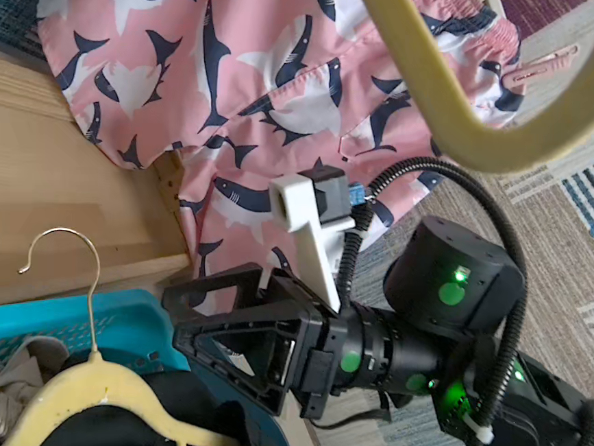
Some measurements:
Question: What's the depth of the spot at <81, 16> in this frame? Answer in millimetres. No need to be exact.
Answer: The depth is 435 mm.

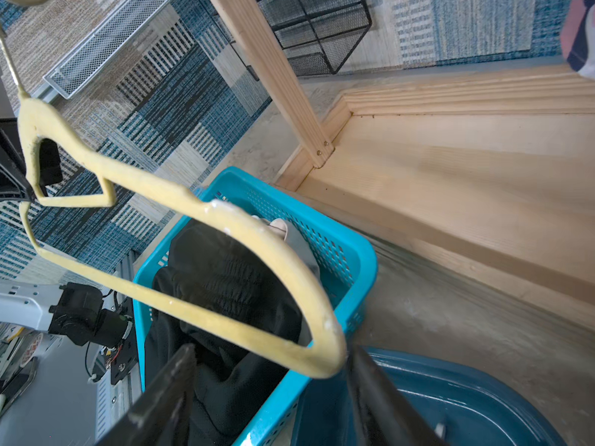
Question: What's the depth of the spot at <319, 198> in this frame? Answer in millimetres. No need to be exact.
Answer: The depth is 436 mm.

